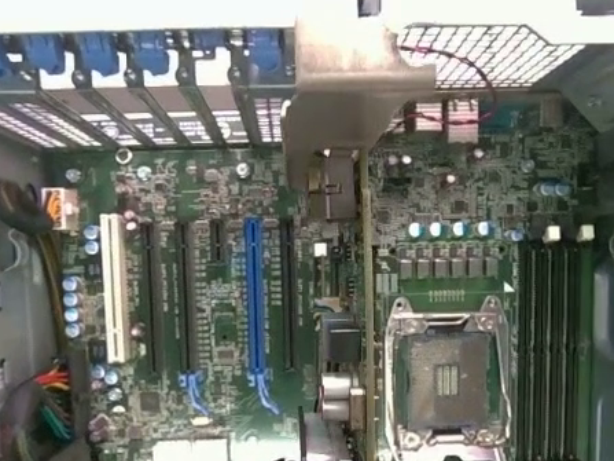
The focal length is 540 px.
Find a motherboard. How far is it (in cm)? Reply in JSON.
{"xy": [209, 285], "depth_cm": 32.4}
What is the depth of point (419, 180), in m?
0.32
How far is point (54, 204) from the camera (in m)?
0.29
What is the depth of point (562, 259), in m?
0.32
